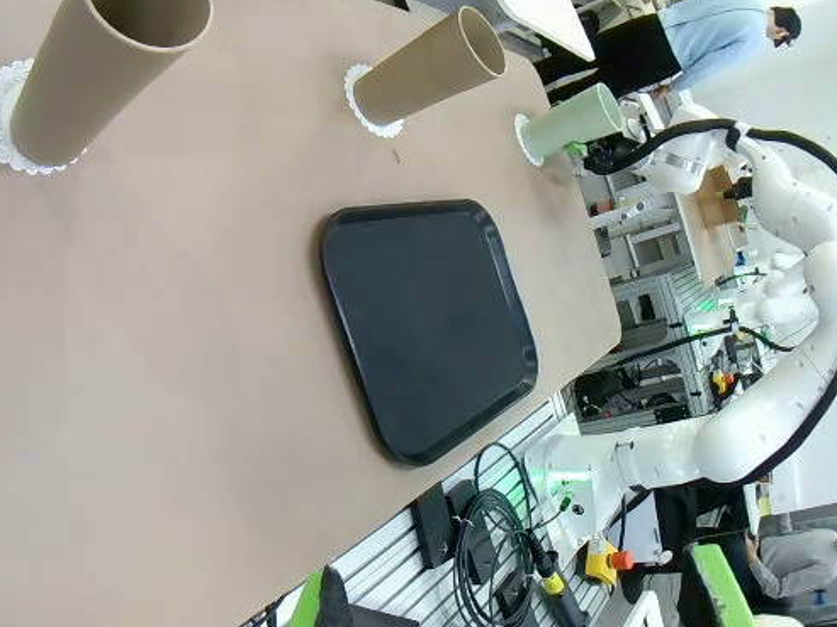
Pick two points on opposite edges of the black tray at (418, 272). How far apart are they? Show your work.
Actual span ≈ 26.6 cm
Edges: (396, 207), (470, 434)
Span in pixels = √((470 − 396)² + (434 − 207)²) = 239 px
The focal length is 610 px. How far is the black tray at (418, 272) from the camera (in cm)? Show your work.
Depth = focal length × actual span / span in pixels = 610 × 26.6 / 239 = 67.9 cm
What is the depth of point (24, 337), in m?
0.32
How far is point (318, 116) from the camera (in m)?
0.58
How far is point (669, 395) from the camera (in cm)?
272.3
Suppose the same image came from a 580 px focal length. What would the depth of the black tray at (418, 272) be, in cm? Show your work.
Depth = focal length × actual span / span in pixels = 580 × 26.6 / 239 = 64.6 cm
